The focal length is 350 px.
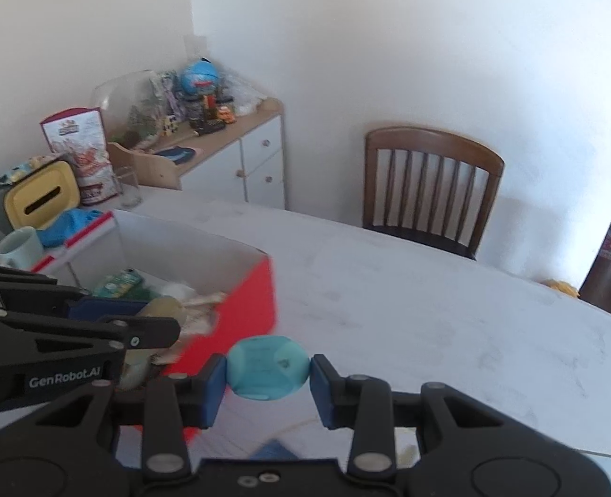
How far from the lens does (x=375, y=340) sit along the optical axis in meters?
0.416

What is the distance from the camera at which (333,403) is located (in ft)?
0.314

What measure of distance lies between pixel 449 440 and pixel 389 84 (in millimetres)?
1160

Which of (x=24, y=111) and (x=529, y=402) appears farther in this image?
(x=24, y=111)

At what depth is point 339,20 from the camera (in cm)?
96.1

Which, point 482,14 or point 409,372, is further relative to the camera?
point 482,14

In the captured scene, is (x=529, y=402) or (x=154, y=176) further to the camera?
(x=154, y=176)

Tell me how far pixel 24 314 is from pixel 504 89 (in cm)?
120.5

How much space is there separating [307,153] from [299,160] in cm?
4.6

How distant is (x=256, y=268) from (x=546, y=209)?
45.51 inches

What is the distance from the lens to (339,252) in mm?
558

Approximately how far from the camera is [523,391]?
0.343m

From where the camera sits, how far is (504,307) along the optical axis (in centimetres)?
45.7

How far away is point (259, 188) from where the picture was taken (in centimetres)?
118.0

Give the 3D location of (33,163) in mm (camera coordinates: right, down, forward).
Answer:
(-545, -190, 545)

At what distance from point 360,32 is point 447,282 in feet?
2.861

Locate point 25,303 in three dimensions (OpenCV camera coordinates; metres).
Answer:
(-0.157, 0.027, 0.151)

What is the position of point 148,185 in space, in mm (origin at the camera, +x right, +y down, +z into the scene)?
(-373, -158, 783)

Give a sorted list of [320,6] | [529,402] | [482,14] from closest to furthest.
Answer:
[529,402], [482,14], [320,6]

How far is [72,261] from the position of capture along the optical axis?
0.415 metres

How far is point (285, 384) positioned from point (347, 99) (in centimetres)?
114.2

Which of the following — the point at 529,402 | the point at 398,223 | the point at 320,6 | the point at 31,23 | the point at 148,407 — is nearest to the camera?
the point at 148,407

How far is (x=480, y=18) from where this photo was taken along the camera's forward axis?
2.612ft
